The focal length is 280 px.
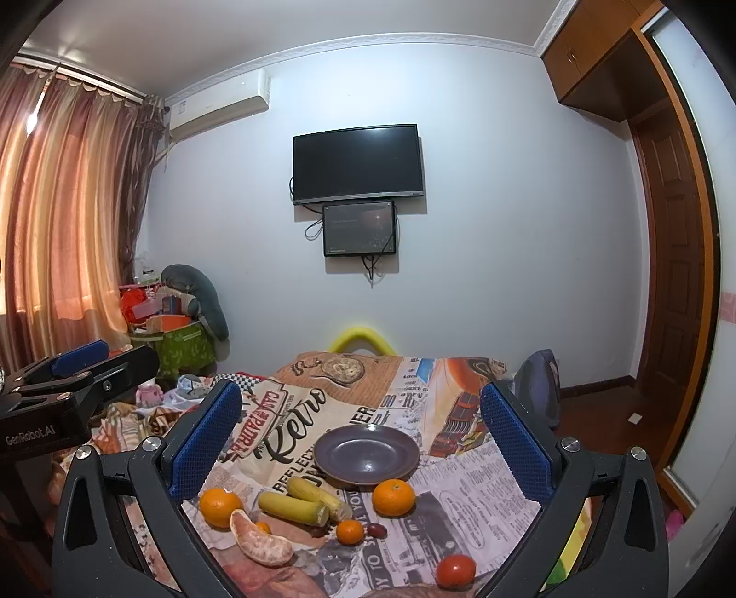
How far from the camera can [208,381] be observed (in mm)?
1095

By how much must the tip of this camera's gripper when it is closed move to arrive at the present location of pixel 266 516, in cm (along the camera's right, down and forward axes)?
(-13.9, 27.7, 18.8)

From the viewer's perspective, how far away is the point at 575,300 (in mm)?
1410

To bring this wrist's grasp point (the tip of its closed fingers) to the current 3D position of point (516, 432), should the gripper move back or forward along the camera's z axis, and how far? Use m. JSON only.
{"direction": "back", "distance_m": 0.047}

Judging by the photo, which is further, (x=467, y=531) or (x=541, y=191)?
(x=541, y=191)

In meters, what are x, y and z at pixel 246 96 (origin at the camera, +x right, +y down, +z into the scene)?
(-0.730, -1.343, 1.365)

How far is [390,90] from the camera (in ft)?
4.537

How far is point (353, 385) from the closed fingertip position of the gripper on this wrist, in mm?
666

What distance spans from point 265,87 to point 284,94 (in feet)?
0.489

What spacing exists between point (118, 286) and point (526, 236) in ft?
8.702

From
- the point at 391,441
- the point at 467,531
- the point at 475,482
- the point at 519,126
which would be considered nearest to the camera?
the point at 467,531

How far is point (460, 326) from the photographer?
5.078 feet

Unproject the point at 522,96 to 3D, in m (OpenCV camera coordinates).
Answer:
(1.057, -1.353, 1.247)

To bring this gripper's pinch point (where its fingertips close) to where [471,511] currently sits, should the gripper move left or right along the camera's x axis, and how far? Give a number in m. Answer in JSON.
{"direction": "right", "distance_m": 0.165}

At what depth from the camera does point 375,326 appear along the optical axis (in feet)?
5.314

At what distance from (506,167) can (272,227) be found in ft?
4.736

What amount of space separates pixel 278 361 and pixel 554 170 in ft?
7.005

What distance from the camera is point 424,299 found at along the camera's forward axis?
1.556 meters

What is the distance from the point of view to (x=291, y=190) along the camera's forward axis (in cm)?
157.1

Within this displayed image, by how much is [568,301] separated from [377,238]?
1.242m

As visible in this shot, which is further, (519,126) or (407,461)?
(519,126)

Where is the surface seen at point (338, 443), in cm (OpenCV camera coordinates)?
(-4.1, 27.2, 51.4)

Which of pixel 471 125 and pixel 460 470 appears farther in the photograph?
pixel 471 125

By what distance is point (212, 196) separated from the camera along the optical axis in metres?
1.652

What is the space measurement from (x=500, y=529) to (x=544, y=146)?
6.275 feet

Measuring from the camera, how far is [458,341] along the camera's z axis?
1.562 metres

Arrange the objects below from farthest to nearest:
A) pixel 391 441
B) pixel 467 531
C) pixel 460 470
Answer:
pixel 391 441 → pixel 460 470 → pixel 467 531
